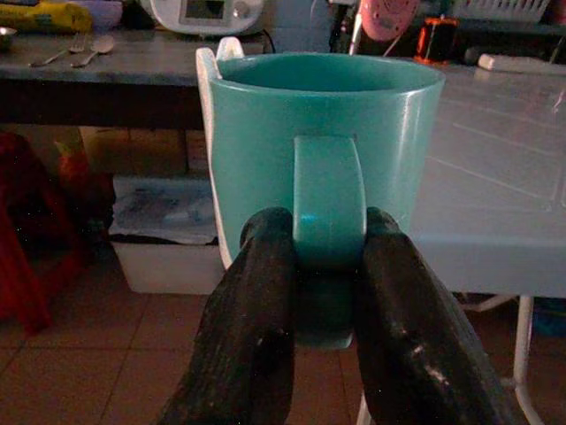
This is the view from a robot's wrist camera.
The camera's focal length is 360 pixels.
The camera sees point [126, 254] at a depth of 101.7 centimetres.
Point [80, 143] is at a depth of 113.7 centimetres.
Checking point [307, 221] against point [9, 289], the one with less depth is point [307, 221].
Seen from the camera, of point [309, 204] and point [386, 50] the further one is point [386, 50].
